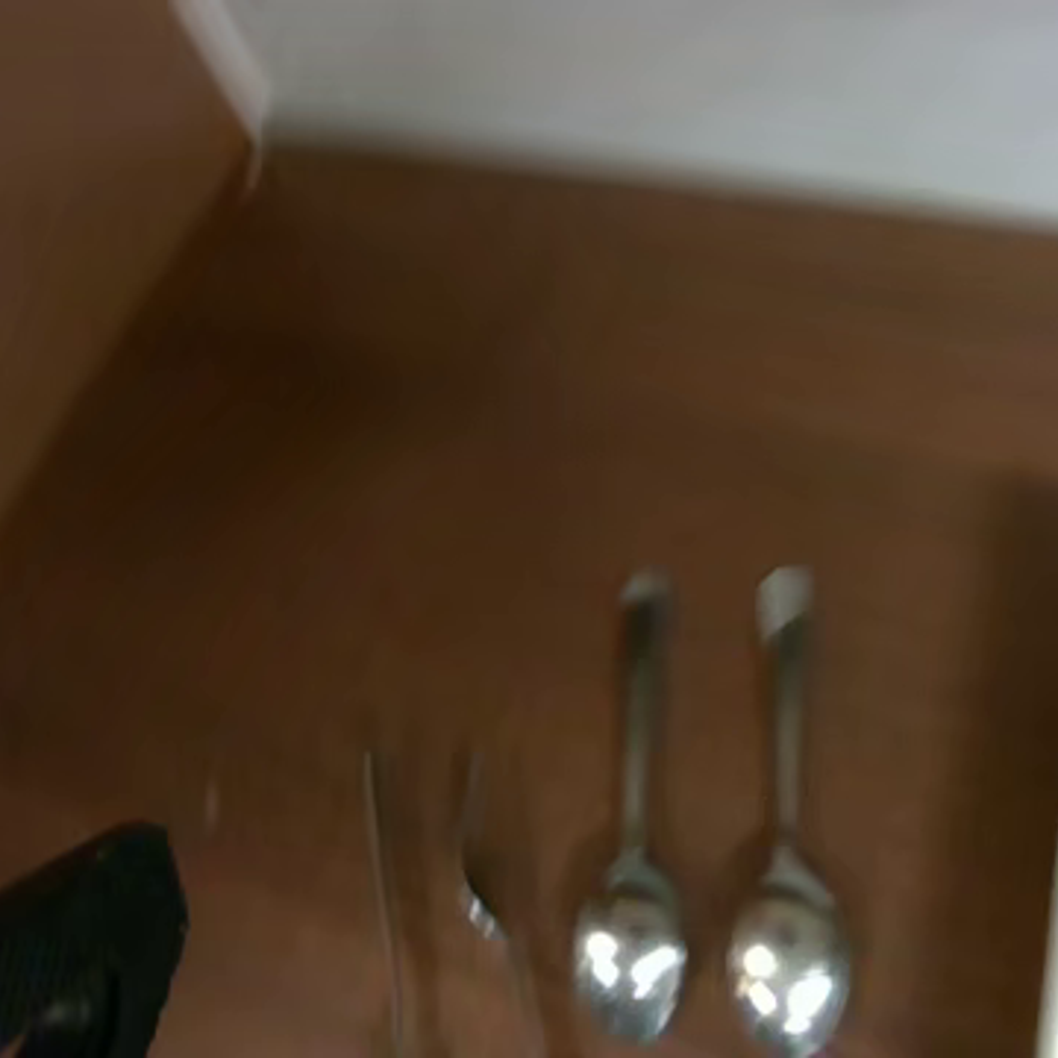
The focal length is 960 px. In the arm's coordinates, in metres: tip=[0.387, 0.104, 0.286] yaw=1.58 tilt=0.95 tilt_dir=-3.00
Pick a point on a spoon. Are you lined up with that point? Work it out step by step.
Spoon: at (792, 974)
Spot straight below the gripper: (769, 988)
Error right in the picture ≈ 0.009 m
Error up in the picture ≈ 0.005 m
Picture right, in the arm's axes = (cos(yaw), sin(yaw)) = (cos(1.58), sin(1.58)) = (-0.009, 1.000)
Picture up, in the arm's axes = (-sin(yaw), cos(yaw)) = (-1.000, -0.009)
Move = error right × picture right + error up × picture up = 0.009 × (-0.009, 1.000) + 0.005 × (-1.000, -0.009) = (-0.005, 0.009) m
Goal = tip + move = (0.387, 0.104) + (-0.005, 0.009) = (0.382, 0.113) m
Length of the move = √((-0.005)² + 0.009²) = 0.010 m
Lined up (within 0.02 m)? 0.010 < 0.02, so yes
